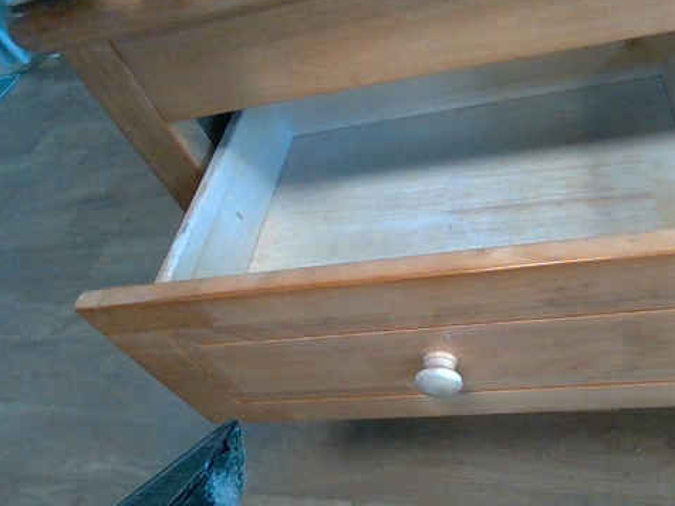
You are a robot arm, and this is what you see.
1. Estimate the distance between the fingertips and the drawer near [557, 223]. I need it in centimeters.
31.8 cm
